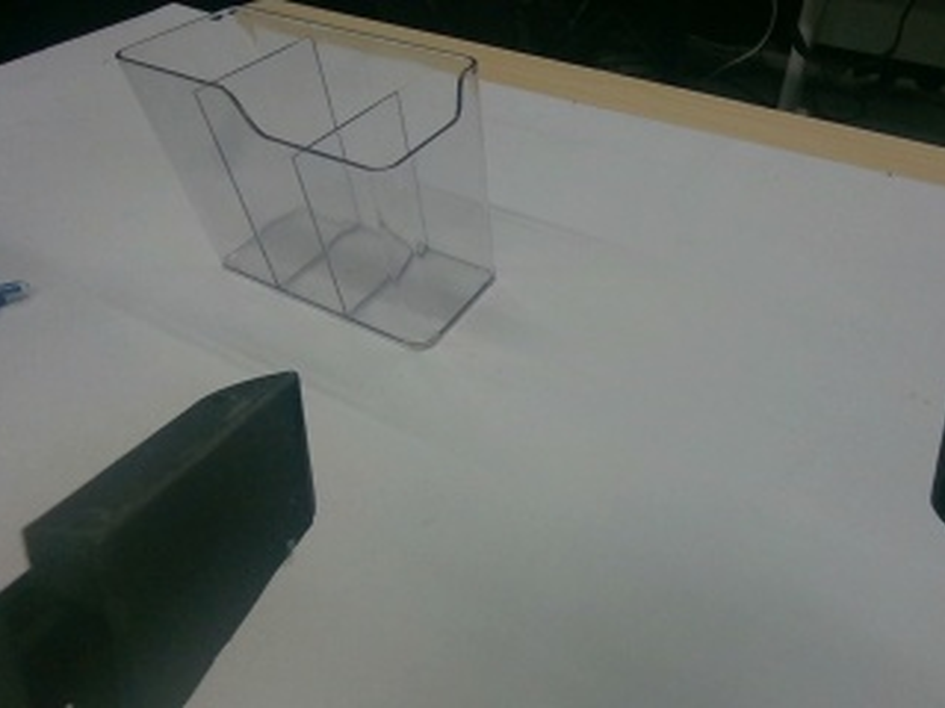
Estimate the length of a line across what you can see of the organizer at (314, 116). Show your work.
Real size ≈ 13.3 cm
Opposite edges: (161, 139), (486, 212)
Size in pixels = √((486 - 161)² + (212 - 139)²) = 333 px
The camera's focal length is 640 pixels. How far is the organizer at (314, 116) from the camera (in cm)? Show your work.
Depth = focal length · real size / size in pixels = 640 · 13.3 / 333 = 25.6 cm
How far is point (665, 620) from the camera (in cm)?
19.5
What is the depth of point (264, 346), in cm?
27.3
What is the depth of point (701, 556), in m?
0.209
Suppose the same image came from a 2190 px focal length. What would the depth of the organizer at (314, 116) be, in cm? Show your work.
Depth = focal length · real size / size in pixels = 2190 · 13.3 / 333 = 87.5 cm
